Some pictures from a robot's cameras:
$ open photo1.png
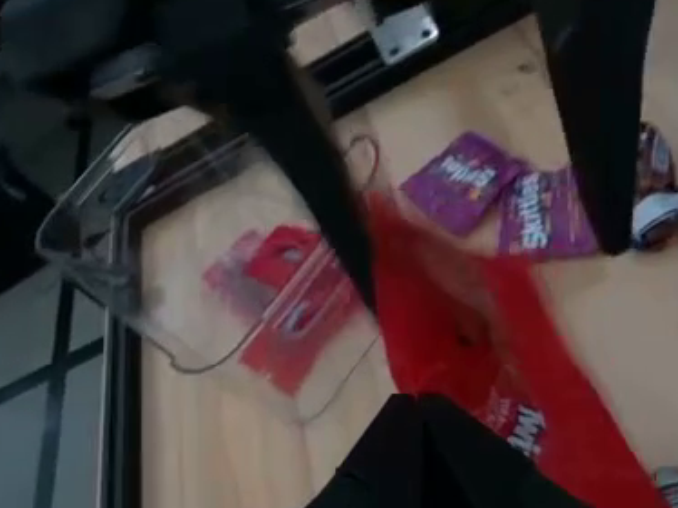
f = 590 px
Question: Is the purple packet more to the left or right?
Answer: right

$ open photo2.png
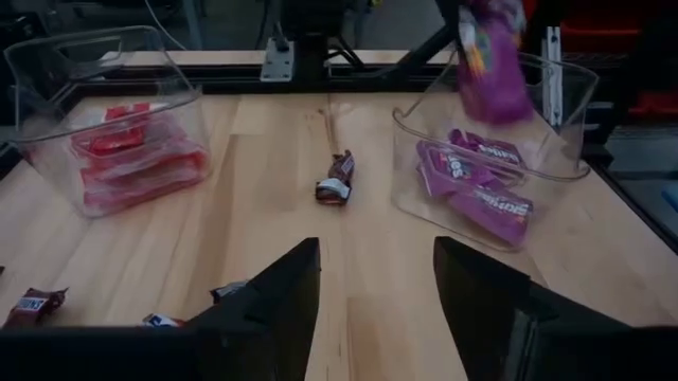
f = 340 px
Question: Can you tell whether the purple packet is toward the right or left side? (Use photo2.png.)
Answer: right

